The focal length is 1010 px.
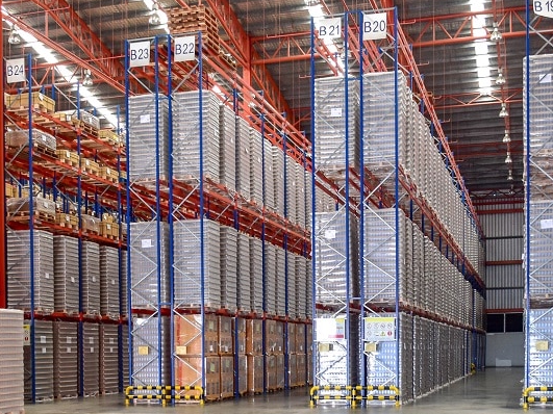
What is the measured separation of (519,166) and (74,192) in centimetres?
2623

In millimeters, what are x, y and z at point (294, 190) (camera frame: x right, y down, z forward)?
(418, -386, 24225)

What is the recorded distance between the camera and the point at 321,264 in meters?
16.8

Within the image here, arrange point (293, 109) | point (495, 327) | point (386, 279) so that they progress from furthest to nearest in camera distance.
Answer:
point (495, 327) → point (293, 109) → point (386, 279)

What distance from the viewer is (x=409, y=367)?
17.4 metres

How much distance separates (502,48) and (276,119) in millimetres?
7355

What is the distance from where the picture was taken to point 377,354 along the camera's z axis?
1636 cm

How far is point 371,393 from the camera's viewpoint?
16382mm

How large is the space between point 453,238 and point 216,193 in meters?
9.12

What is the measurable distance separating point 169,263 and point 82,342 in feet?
11.2

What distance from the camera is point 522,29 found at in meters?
29.2

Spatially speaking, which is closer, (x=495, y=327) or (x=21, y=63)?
(x=21, y=63)

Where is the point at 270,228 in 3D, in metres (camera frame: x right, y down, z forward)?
(-0.16, 0.53, 25.21)

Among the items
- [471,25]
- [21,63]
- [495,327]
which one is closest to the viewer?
[21,63]

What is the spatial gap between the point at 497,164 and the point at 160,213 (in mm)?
31167

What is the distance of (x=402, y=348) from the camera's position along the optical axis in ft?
54.3

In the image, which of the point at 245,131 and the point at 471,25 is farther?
the point at 471,25

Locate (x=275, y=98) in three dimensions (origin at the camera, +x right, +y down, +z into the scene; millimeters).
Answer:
(-43, -3779, 35136)

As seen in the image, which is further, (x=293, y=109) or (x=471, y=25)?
(x=293, y=109)

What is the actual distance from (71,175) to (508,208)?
32.1m

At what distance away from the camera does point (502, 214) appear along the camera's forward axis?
50.0 m

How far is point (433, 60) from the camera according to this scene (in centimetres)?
3327

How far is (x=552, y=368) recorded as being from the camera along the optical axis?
1655cm
